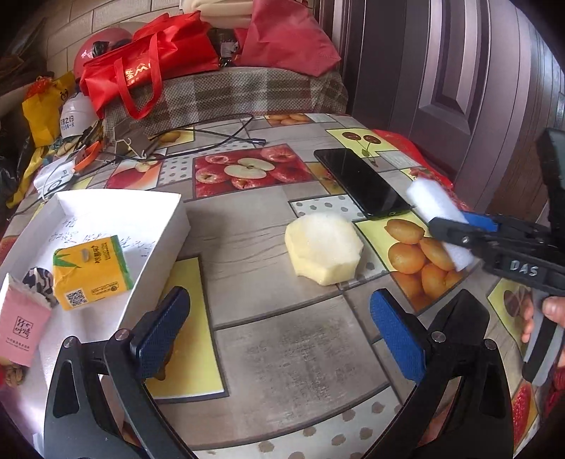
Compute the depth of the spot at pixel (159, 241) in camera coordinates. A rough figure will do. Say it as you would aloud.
One hundred forty-three millimetres
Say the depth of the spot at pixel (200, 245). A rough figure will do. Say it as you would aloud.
One hundred ninety-three millimetres
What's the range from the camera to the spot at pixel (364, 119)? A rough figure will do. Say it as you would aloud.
Six hundred twenty-six millimetres
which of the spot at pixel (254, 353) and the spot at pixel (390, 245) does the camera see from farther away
The spot at pixel (390, 245)
